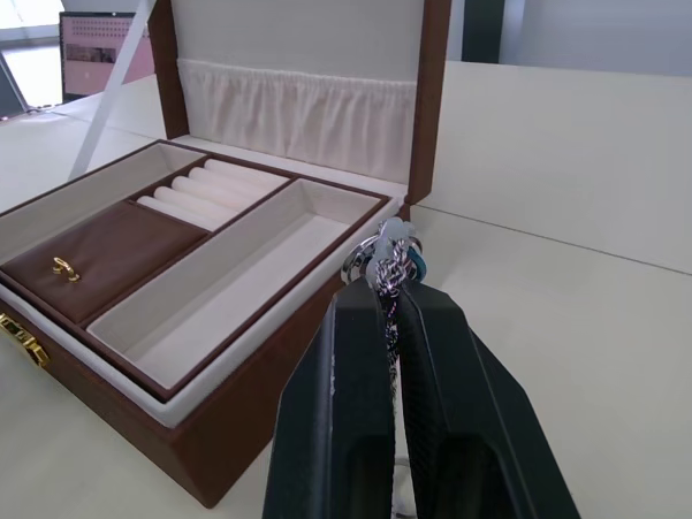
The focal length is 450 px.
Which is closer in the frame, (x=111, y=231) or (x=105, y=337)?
(x=105, y=337)

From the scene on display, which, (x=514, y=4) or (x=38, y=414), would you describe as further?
(x=514, y=4)

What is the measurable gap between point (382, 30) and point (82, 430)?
0.839 feet

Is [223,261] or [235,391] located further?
[223,261]

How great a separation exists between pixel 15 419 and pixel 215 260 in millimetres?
125

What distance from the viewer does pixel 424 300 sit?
0.082m

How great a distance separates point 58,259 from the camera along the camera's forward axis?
22.1cm

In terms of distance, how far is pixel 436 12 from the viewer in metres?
0.214

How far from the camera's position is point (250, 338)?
179 millimetres

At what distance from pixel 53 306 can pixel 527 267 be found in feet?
0.847

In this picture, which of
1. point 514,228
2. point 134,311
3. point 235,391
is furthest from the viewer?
point 514,228

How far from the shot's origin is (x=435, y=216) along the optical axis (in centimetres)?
33.7

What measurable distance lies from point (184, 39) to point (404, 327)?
0.332 m

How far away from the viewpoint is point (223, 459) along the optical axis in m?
0.180

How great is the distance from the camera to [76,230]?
0.808 feet

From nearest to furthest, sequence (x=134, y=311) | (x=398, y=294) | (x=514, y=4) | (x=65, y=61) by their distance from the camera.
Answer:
(x=398, y=294)
(x=134, y=311)
(x=514, y=4)
(x=65, y=61)

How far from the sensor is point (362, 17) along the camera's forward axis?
0.247m

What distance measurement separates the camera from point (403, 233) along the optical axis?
0.103 meters

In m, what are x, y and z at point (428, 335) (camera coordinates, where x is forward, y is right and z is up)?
(0.072, 0.013, -0.012)

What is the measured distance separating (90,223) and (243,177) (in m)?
0.092

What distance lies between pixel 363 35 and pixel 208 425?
0.704ft

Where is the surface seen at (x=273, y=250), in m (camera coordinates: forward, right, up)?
(0.264, -0.042, 0.005)

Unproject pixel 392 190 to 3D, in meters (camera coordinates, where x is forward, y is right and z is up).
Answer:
(0.266, 0.027, 0.041)
